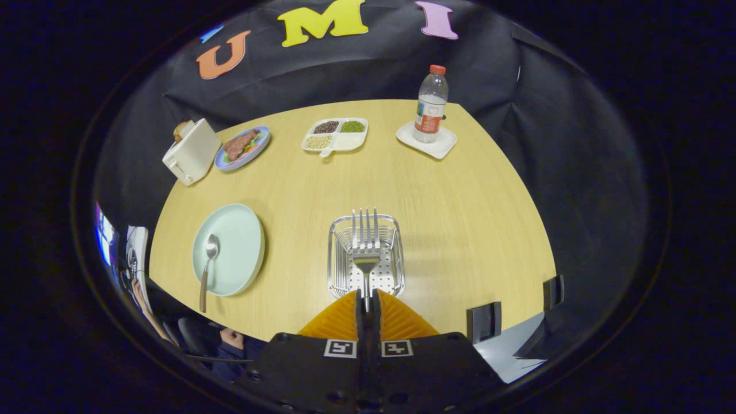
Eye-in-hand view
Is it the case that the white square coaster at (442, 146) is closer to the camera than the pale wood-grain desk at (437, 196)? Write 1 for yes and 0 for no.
0
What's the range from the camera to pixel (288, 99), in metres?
0.621 metres.
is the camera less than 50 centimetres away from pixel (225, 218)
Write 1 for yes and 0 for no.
1
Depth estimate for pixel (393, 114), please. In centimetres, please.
50.7 centimetres.
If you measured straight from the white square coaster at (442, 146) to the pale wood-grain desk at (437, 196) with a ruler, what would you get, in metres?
0.164 metres.
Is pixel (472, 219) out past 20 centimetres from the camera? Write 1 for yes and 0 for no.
1
